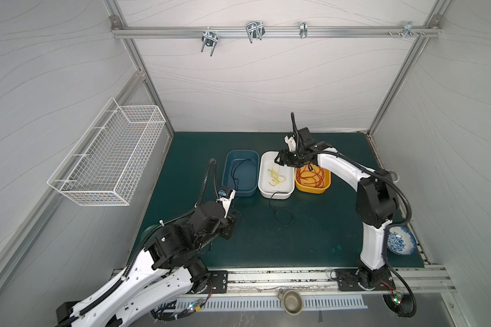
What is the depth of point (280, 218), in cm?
89.2
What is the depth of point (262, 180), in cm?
102.4
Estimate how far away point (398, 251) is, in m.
0.806
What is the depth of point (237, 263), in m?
0.797
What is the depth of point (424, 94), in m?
0.872
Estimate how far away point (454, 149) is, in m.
0.738
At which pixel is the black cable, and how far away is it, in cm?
(247, 159), 110.0 cm
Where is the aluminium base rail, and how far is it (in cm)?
(323, 281), 76.6 cm
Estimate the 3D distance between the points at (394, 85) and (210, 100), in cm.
91.5
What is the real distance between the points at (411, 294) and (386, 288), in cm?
7.9
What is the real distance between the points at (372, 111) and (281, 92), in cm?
53.6
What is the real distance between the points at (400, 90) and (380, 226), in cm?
78.1
